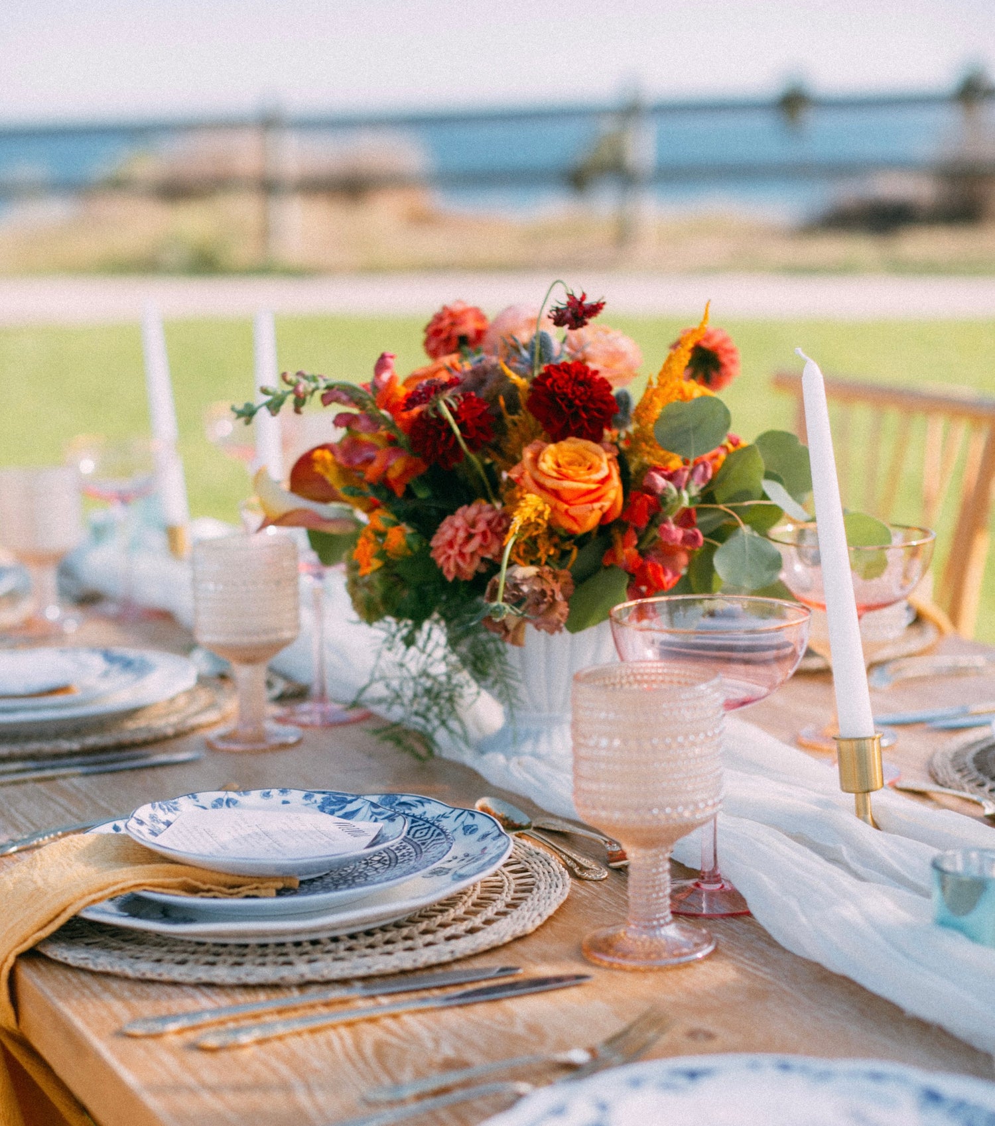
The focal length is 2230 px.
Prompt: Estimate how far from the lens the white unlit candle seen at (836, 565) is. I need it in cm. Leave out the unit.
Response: 139.6

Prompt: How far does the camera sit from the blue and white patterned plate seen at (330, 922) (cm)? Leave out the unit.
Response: 132.9

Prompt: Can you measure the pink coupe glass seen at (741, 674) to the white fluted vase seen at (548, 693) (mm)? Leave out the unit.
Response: 311

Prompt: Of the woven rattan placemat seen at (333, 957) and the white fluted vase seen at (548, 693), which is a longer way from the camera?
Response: white fluted vase

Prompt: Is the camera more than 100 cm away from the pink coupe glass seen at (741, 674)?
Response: yep

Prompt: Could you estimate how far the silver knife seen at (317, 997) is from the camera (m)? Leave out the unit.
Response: 1.275

